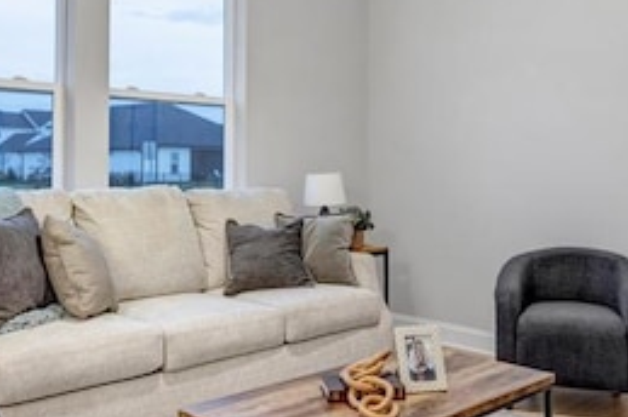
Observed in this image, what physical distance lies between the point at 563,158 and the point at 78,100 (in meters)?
2.64

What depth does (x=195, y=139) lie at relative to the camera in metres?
4.31

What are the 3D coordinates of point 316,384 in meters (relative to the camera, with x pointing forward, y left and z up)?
(2.34, -0.01, -0.56)

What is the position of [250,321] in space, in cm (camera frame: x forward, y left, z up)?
(314, 27, -48)

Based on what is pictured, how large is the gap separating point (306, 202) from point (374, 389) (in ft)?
7.26

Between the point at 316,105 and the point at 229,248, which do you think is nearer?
the point at 229,248

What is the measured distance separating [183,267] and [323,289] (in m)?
0.71

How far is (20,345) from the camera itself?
2547 mm

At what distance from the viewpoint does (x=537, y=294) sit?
3743 mm

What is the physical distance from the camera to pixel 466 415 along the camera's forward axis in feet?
6.99

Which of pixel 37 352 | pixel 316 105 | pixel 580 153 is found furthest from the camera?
pixel 316 105

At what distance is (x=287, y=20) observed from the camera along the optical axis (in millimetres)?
4557

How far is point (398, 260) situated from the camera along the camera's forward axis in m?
4.88

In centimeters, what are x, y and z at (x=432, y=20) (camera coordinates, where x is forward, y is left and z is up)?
(461, -77, 123)

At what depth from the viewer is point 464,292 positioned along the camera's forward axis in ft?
14.8

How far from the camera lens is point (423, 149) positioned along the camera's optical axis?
472cm

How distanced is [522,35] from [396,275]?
1.77 m

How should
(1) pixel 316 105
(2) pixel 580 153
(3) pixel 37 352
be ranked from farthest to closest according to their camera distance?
(1) pixel 316 105, (2) pixel 580 153, (3) pixel 37 352

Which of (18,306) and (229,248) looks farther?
(229,248)

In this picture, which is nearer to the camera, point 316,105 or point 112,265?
point 112,265

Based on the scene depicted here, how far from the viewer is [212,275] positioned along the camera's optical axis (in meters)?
3.68

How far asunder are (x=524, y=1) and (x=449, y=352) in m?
2.35

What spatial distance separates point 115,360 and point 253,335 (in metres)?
0.64
